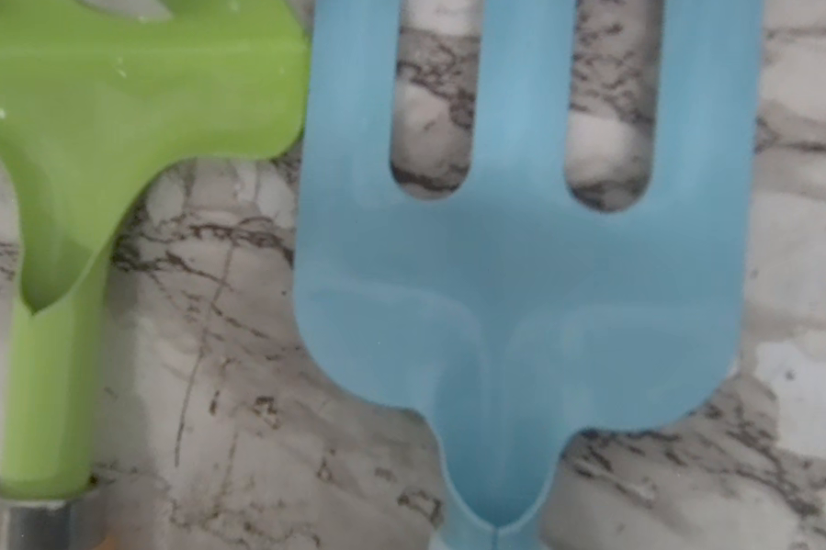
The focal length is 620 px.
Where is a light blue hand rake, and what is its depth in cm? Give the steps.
Pixel: (502, 309)
Endpoints: (296, 287), (741, 294)
Span in pixels = sqrt((741 - 296)^2 + (294 - 287)^2) = 445 px
True span: about 6.2 cm
Depth = focal length * true span / span in pixels = 620 * 6.2 / 445 = 8.6 cm
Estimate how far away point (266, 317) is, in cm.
10.3
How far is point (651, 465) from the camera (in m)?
0.096
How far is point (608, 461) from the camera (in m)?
0.097
